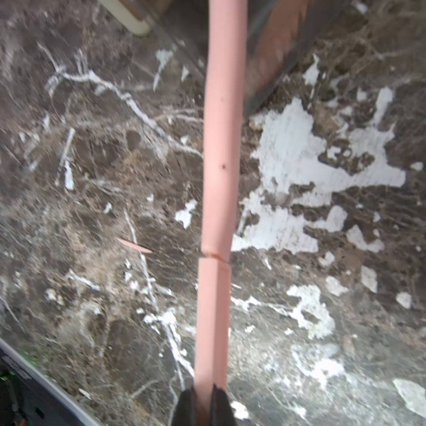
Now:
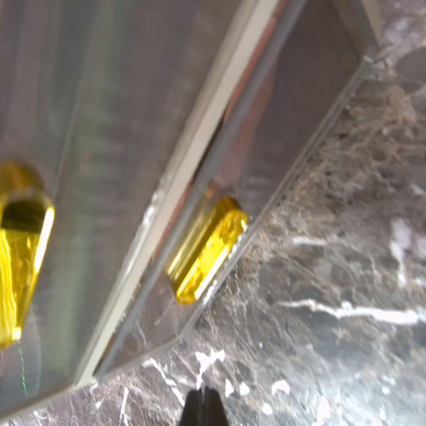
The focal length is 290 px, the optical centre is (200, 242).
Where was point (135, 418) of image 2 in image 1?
[79, 154]
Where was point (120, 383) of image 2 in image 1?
[65, 126]
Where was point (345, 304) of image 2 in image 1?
out of view
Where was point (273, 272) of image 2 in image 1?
out of view
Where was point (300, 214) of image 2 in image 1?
out of view
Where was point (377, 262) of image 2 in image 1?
out of view
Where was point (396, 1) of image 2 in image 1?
out of view
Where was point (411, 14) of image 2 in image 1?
out of view
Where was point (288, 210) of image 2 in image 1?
out of view
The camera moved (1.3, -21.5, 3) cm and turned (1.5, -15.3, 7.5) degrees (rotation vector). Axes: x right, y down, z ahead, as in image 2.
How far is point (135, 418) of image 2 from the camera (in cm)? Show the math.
Same point in image 1: (79, 154)
Lens distortion: small, but non-square pixels can throw off triangulation
Depth by eye ≈ 27.2 cm
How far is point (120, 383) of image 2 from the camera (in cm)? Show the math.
Same point in image 1: (65, 126)
Lens distortion: small, but non-square pixels can throw off triangulation
Depth by eye ≈ 28.4 cm
